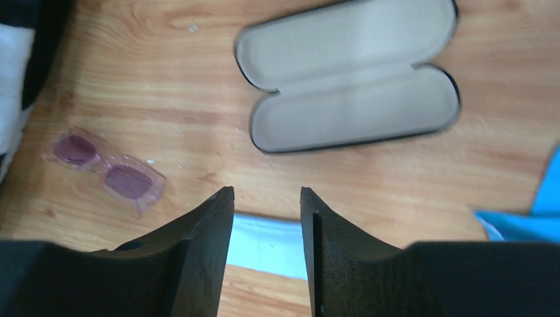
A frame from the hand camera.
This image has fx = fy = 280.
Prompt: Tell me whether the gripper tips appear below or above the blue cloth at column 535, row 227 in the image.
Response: above

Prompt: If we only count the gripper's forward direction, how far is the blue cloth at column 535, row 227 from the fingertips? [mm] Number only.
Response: 21

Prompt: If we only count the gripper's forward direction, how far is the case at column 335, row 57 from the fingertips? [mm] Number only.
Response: 141

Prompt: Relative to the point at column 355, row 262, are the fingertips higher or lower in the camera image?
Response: higher

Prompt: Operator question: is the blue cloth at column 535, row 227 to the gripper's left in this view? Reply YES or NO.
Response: NO

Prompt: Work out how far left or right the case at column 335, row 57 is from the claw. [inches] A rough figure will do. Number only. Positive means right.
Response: 2

